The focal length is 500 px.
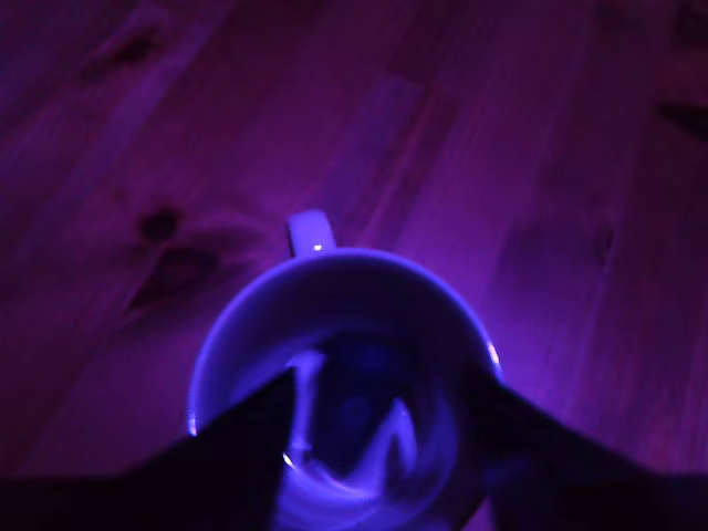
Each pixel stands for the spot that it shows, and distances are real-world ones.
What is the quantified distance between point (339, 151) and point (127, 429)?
155 millimetres

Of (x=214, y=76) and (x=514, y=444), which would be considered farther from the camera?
(x=214, y=76)

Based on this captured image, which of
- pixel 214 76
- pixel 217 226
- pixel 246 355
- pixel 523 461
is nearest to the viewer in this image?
pixel 523 461

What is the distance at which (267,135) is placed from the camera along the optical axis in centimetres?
25.0

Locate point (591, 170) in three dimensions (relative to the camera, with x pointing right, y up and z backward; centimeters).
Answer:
(11.8, 5.0, -25.3)

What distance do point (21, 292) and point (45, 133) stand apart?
82 millimetres

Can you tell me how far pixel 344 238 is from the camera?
0.760 feet

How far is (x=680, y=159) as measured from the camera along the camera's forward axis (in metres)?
0.259

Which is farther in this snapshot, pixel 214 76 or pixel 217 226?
pixel 214 76

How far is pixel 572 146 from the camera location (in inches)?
10.15

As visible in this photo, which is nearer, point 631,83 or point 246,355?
point 246,355

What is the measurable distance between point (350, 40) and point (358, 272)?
0.184 m

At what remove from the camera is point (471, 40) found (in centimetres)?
28.1

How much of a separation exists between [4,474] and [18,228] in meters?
0.104

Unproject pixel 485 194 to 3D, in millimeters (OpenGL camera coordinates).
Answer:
(63, 37, -245)

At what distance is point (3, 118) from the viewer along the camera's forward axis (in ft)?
0.803

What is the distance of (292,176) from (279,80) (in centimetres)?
5.9

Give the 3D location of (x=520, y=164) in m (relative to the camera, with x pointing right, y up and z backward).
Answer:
(0.082, 0.053, -0.252)

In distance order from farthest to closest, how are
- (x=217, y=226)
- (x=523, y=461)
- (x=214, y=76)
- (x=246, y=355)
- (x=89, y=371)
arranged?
1. (x=214, y=76)
2. (x=217, y=226)
3. (x=89, y=371)
4. (x=246, y=355)
5. (x=523, y=461)

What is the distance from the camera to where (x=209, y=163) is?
9.54 inches

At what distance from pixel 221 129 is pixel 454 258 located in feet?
0.430

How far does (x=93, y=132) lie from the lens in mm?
245

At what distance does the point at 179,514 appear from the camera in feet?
0.218
